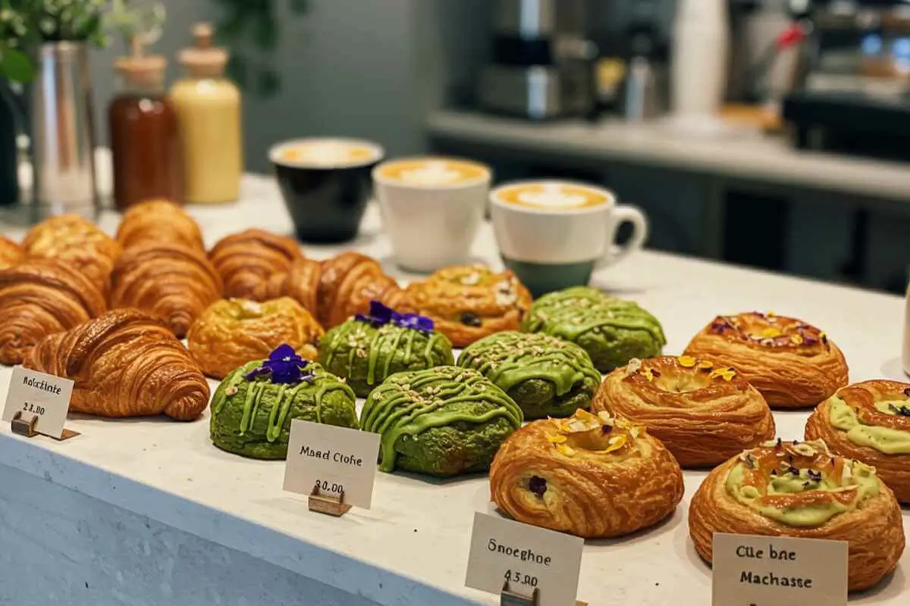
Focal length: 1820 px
| camera-to-golden croissant seen at 124,367 distance | 1.21 meters. |
| the metal vase seen at 64,132 observed depth | 1.63 meters. |
| viewer distance to the spot at 804,149 | 2.10 meters. |
| the cream colored bottle seen at 208,122 depth | 1.71 meters. |
| depth to the green glazed pastry seen at 438,420 | 1.13 meters. |
| depth of the amber glass bottle seen at 144,135 | 1.67 meters. |
